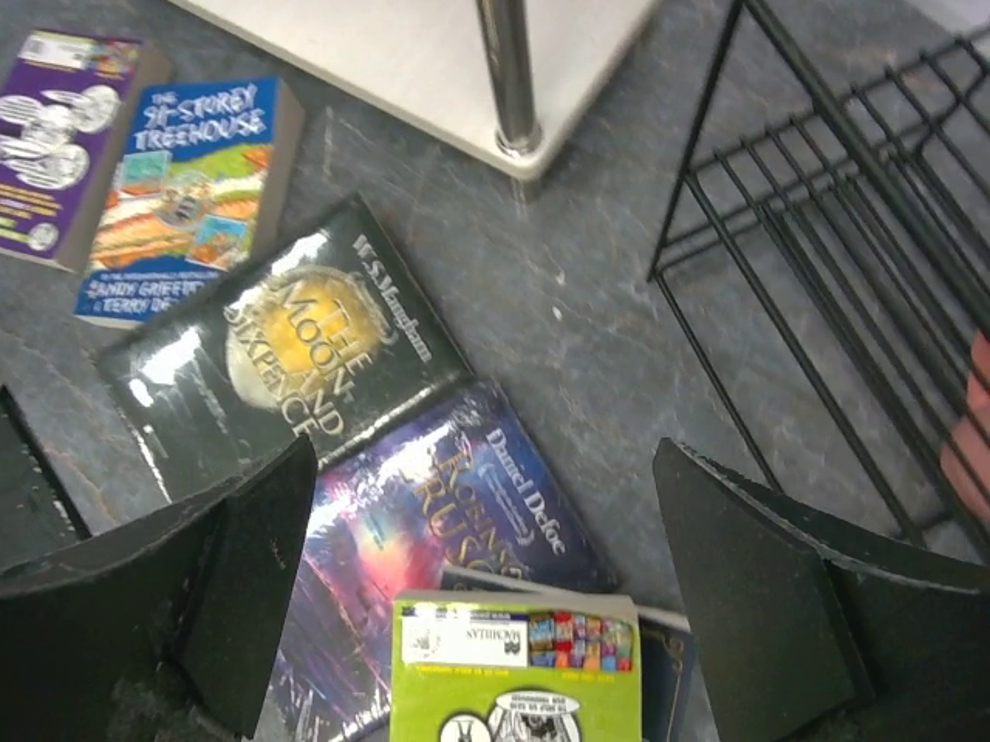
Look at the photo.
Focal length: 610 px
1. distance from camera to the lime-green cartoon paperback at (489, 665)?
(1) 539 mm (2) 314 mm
2
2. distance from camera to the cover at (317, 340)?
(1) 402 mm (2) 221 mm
1
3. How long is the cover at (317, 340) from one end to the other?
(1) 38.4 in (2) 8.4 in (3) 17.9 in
2
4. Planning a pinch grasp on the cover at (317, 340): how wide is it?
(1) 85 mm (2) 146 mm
2
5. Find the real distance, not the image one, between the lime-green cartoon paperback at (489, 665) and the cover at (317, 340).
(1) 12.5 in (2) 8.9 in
2
